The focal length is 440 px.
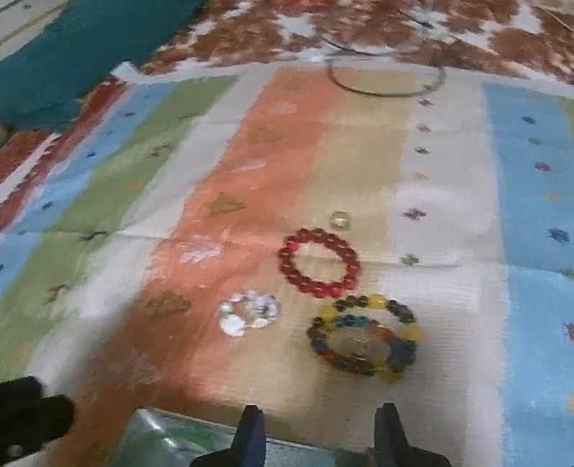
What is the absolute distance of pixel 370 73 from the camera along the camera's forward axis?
64.6 cm

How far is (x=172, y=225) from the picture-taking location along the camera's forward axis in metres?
0.44

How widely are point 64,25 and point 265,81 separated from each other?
525 millimetres

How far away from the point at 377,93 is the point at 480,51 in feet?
0.86

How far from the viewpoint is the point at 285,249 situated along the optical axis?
0.39 meters

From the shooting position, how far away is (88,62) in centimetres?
76.8

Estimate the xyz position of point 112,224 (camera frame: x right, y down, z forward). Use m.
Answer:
(-0.193, -0.015, 0.466)

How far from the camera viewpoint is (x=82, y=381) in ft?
1.03

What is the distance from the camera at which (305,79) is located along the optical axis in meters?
0.65

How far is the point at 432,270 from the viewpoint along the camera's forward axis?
1.150 feet

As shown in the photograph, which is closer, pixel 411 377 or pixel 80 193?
pixel 411 377

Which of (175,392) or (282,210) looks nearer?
(175,392)

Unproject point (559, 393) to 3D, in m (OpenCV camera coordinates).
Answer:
(0.190, 0.105, 0.251)

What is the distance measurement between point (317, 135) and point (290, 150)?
4.2 cm

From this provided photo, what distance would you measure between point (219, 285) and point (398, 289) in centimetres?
15.0

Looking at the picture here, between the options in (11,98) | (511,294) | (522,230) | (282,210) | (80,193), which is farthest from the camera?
(11,98)

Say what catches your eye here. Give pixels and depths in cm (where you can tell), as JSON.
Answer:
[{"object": "clear crystal bracelet", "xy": [249, 311]}, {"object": "red bead bracelet", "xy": [319, 261]}, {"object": "multicoloured bead bracelet", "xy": [364, 337]}, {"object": "teal cloth", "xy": [98, 38], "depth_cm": 79.3}, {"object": "small ring", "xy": [341, 218]}]

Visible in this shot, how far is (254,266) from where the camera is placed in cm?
38.5
